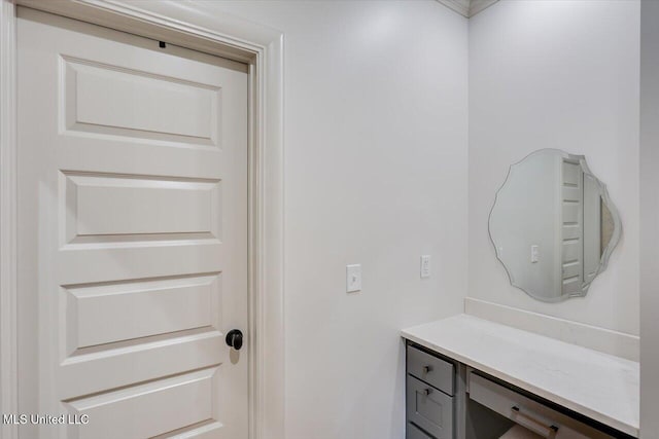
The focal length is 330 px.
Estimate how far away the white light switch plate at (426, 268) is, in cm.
181.1
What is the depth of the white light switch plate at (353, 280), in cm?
153.9
